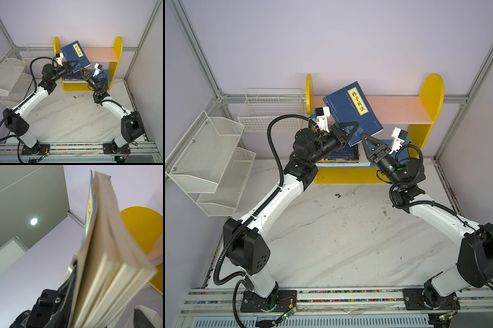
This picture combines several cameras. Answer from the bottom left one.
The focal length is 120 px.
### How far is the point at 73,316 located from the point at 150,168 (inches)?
16.1

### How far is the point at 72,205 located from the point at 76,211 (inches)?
1.6

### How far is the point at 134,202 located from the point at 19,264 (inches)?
27.7

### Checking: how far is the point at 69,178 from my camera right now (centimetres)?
64.3

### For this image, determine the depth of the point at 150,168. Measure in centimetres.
32.5

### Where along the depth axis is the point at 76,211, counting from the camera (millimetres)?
827

